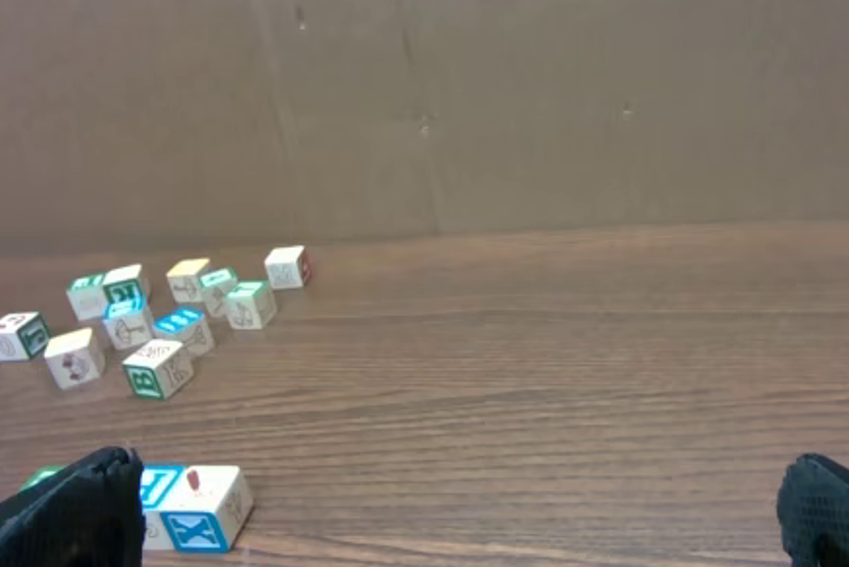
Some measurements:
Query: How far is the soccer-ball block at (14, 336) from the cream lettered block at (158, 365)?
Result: approx. 176 mm
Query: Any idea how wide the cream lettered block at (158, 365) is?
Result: approx. 44 mm
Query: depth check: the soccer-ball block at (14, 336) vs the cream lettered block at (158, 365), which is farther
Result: the soccer-ball block
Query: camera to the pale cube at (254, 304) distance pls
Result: approx. 517 mm
